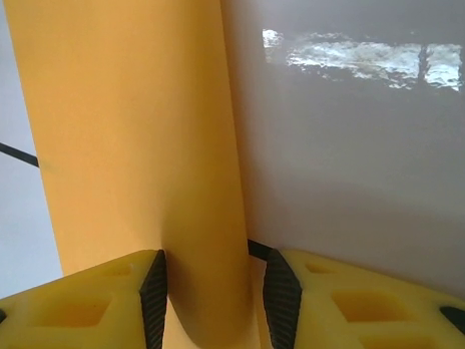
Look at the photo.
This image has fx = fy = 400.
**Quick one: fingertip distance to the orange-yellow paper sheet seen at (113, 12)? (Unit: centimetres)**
6.7 cm

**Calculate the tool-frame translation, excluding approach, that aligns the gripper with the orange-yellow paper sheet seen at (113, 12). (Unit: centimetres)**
left 2.6 cm and up 5.3 cm

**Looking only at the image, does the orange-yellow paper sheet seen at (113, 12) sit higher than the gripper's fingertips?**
yes

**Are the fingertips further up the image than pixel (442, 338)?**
yes

